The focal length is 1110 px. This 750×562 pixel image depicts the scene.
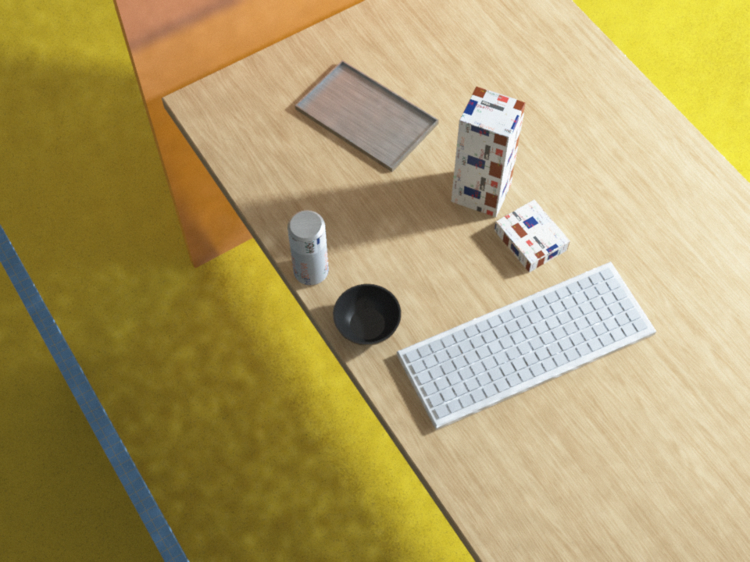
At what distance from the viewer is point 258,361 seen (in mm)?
2351

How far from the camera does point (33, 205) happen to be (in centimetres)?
254.7

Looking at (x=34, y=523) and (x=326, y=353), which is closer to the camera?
(x=34, y=523)

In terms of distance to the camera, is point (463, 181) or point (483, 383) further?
point (463, 181)

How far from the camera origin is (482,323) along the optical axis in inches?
64.08

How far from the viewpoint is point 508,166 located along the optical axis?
5.434 ft

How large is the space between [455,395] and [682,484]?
1.093 ft

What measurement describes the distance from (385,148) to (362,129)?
0.053 m

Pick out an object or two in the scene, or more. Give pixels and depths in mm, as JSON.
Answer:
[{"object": "can", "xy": [308, 247], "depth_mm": 1580}, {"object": "box", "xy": [486, 151], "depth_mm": 1603}]

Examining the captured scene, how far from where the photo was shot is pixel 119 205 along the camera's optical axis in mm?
2546

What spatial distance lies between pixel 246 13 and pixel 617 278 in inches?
30.94

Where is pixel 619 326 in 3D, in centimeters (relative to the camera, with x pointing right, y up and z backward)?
(35.7, -6.7, -162.7)

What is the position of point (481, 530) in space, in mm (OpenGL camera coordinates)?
(143, -335, -1495)

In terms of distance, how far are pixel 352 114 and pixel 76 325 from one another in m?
0.905

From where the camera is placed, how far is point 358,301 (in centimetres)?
165.2

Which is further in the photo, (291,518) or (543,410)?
(291,518)

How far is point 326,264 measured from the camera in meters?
1.659

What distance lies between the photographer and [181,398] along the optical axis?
7.583 feet
